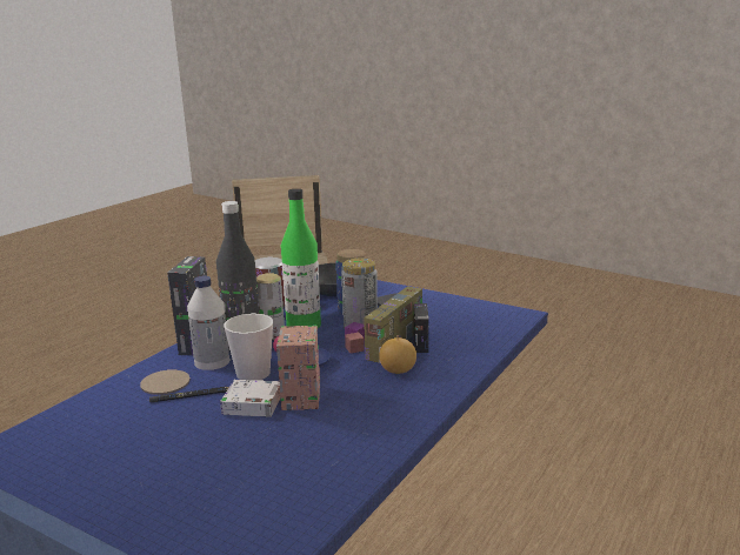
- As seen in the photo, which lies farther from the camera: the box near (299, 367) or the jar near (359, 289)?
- the jar
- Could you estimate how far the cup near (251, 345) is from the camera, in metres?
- 1.29 m
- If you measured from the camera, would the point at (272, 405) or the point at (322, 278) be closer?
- the point at (272, 405)
